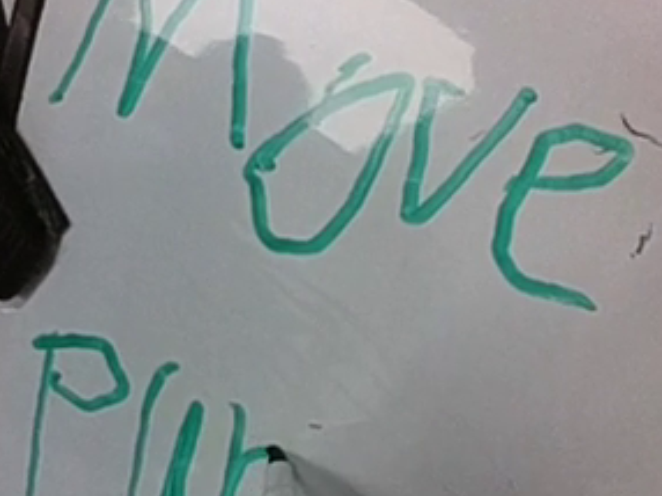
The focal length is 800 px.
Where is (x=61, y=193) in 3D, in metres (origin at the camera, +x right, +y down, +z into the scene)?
(-0.046, -0.010, 0.131)

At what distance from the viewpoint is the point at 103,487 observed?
0.464ft

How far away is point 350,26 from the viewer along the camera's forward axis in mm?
114

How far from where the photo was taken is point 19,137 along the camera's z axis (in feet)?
0.43

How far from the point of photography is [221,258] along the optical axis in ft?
0.41

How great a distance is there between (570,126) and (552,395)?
4.0 centimetres

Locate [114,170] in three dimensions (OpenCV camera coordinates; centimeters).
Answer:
(-3.5, -1.3, 12.7)

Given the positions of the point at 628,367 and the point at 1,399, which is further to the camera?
the point at 1,399

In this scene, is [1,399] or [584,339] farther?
[1,399]

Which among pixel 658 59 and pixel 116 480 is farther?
pixel 116 480

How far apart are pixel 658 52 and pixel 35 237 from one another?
10.2 cm

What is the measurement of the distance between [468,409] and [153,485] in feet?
0.20

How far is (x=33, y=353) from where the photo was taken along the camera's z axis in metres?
0.14

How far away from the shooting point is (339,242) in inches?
4.76

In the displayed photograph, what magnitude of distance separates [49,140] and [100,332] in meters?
0.04

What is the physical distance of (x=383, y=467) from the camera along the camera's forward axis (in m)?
0.13

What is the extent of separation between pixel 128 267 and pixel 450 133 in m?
0.06

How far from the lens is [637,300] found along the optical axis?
0.11m

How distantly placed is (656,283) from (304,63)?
0.06m

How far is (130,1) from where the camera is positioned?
4.76 inches

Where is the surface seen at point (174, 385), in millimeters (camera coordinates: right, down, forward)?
(-27, 23, 133)
